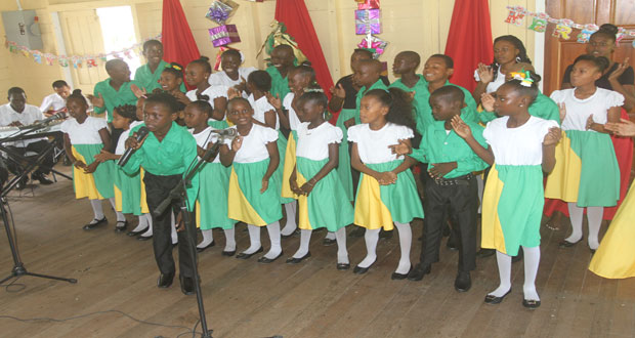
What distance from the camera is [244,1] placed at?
6676 mm

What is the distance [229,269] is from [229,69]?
6.66 ft

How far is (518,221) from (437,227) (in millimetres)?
550

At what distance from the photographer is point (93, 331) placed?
10.4 feet

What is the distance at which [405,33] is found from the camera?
238 inches

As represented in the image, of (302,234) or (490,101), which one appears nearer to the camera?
(490,101)

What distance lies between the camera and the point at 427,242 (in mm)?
3367

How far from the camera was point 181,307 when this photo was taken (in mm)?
3359

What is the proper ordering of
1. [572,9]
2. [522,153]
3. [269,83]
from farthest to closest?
1. [572,9]
2. [269,83]
3. [522,153]

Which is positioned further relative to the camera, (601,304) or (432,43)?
(432,43)

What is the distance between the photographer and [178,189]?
8.13 feet

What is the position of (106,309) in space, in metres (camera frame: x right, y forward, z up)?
(-1.35, 3.42, -0.90)

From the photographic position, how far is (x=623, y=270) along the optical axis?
3.10 m

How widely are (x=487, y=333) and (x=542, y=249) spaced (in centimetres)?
127

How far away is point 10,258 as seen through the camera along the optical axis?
448cm

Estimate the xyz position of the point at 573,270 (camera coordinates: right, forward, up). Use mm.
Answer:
(1630, 3416, -650)

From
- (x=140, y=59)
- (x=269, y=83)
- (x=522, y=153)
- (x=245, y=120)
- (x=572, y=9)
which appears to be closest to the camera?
(x=522, y=153)

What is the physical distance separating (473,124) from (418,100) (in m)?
0.96

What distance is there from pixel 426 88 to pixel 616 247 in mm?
1695

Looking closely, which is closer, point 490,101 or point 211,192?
point 490,101

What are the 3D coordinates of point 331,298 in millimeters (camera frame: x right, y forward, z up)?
(86, 3314, -802)

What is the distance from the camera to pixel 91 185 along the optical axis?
4.87 m

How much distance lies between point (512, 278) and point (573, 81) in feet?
4.40
